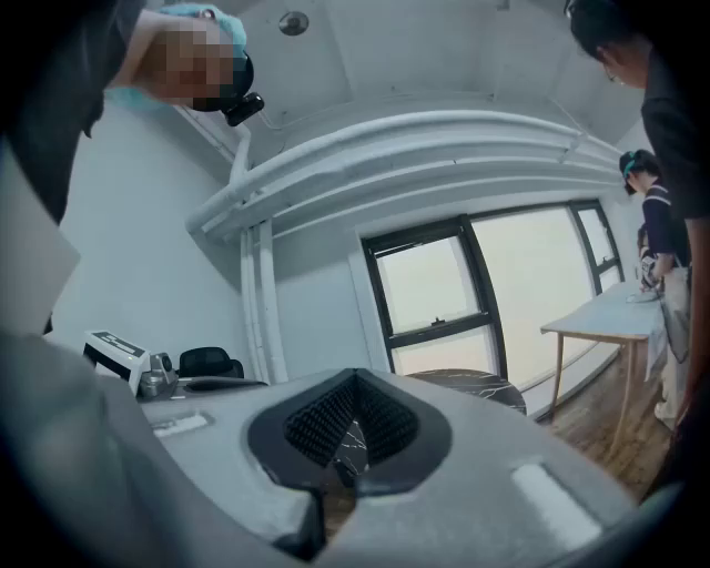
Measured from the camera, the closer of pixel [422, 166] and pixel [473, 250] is pixel [422, 166].
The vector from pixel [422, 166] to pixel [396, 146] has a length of 0.29 metres.
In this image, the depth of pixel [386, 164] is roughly 0.86 metres.
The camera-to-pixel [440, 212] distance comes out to 1.18 metres.
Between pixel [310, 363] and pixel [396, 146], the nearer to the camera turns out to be pixel [396, 146].
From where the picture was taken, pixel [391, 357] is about 1.24 metres away.
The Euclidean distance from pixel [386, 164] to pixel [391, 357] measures 1.34 metres.
